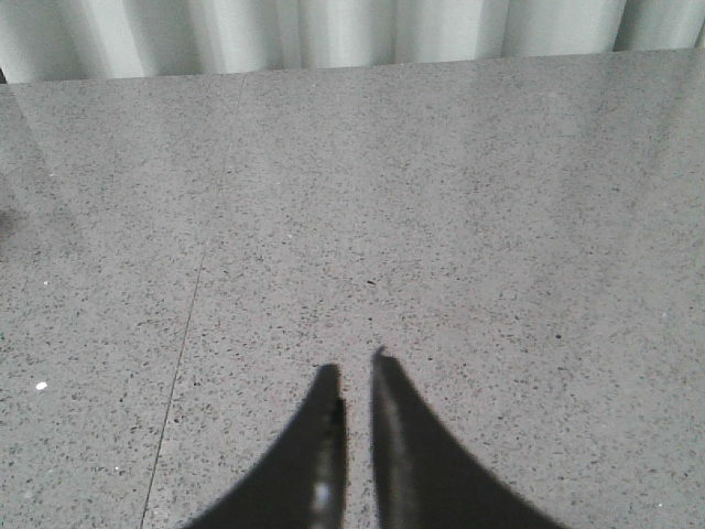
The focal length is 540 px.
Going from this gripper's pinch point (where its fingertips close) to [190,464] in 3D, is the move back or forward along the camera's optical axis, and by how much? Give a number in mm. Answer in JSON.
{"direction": "forward", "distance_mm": 170}

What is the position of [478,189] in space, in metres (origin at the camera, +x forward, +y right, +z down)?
(0.457, 0.109, -0.053)

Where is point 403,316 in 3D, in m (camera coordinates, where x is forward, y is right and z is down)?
(0.357, 0.036, 0.043)

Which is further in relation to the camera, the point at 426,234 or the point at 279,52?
the point at 279,52

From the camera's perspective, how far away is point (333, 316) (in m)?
0.358

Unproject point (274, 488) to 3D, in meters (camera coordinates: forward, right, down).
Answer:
(0.069, -0.009, 0.030)

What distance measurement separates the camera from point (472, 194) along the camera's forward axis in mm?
452

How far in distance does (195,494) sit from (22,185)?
0.342 metres

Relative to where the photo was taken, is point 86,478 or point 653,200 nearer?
point 86,478

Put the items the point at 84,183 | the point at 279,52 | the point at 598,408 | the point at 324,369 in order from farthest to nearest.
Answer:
the point at 279,52 > the point at 84,183 > the point at 598,408 > the point at 324,369

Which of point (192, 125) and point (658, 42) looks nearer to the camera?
point (192, 125)

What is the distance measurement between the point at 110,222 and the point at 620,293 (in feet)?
1.260

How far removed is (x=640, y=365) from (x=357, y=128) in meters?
0.327

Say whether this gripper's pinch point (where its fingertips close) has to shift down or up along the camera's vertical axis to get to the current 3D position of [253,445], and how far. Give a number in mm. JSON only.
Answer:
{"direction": "down", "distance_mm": 72}

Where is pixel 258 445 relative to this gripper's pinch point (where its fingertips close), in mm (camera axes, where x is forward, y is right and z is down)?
(177, -52, 72)

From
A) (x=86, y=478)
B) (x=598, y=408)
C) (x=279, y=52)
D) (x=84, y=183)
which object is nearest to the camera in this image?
(x=86, y=478)

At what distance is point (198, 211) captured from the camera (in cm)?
44.6

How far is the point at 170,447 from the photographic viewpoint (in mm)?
294

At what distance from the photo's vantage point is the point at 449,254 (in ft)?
1.312

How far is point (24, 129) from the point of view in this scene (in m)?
0.553

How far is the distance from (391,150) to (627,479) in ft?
1.070

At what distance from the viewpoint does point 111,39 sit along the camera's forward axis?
0.605 meters

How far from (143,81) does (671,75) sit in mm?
589

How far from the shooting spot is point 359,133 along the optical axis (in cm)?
52.8

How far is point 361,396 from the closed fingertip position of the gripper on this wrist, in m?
0.204

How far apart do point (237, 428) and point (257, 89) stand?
413 millimetres

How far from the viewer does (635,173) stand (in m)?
0.468
